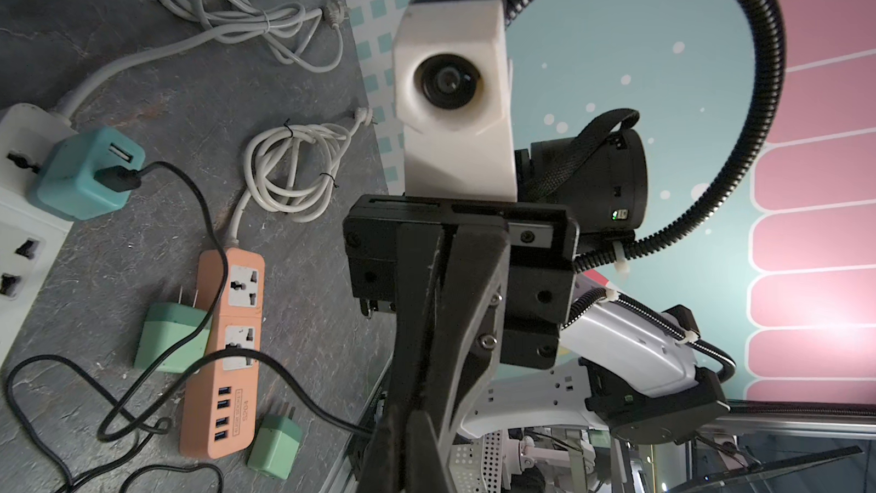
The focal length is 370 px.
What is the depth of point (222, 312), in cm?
30.8
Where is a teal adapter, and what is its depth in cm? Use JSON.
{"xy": [84, 174], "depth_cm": 18.6}
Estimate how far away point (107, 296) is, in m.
0.26
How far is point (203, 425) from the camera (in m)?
0.29
